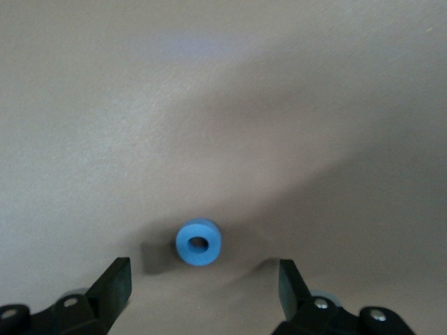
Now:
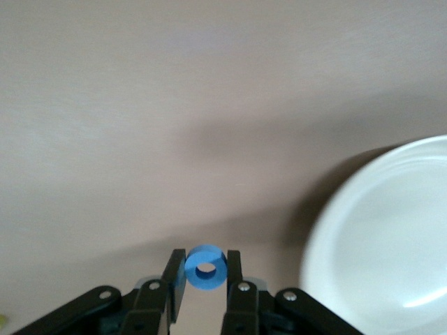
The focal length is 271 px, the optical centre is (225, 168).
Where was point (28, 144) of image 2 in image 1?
[112, 48]
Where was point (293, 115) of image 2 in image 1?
out of view
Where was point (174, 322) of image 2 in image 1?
on the gripper
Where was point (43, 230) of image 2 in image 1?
[155, 170]
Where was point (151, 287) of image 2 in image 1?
on the gripper
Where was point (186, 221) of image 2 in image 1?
[355, 110]
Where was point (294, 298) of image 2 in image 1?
on the gripper
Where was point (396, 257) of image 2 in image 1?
out of view
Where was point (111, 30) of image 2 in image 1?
out of view
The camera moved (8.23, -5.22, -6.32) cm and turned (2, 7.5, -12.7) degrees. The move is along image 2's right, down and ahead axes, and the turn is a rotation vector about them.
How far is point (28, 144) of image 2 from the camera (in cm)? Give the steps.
Same point in image 1: (112, 48)
Lens distortion: small
Without the rotation = (112, 48) rotated by (-2, -7.5, 12.7) degrees = (101, 26)
Parallax in y = 26 - 144 = -118 px
Pixels from centre = 26 - 168 = -142 px
Depth = (focal length * move down - pixels from centre * move ahead) / parallax = (271 * (-5.22) - (-142) * (-6.32)) / (-118) = (-1414.62 - 897.44) / (-118) = -2312.06 / (-118) = 19.6 cm
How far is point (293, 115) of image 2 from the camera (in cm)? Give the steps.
Same point in image 1: out of view, so can't triangulate
Depth by eye: about 19.8 cm
